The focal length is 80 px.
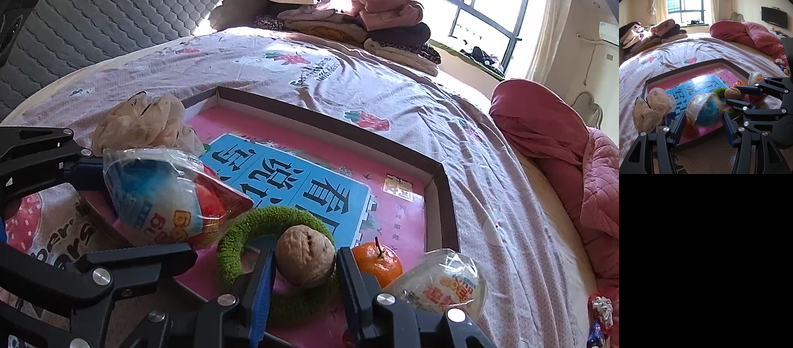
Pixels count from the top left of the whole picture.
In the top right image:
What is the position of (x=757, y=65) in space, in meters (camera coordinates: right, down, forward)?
(0.243, -0.108, 0.330)

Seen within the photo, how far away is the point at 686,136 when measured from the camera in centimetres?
12.6

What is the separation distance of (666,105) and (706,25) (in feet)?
10.365

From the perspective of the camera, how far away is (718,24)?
0.667 meters

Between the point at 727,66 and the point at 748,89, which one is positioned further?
the point at 727,66

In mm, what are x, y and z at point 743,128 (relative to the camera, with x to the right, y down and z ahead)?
(40, 44, 74)

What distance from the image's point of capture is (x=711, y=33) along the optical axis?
770mm

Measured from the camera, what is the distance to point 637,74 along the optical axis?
30.7 centimetres

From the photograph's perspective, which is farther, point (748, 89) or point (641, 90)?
point (641, 90)

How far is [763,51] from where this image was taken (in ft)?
1.777

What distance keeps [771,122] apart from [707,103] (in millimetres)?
87

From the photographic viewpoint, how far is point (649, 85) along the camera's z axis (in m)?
0.237

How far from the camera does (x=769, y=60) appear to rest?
1.414ft

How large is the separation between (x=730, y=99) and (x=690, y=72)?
185mm

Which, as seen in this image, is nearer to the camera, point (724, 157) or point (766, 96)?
point (724, 157)

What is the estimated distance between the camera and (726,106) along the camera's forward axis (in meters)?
0.175

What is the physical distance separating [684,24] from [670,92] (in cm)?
303.2

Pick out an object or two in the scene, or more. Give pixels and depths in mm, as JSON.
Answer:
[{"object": "shallow brown-rimmed tray", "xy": [685, 69], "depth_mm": 277}, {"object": "pink quilt", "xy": [746, 33], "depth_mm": 619}, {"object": "crumpled beige bag", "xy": [652, 108], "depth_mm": 106}]
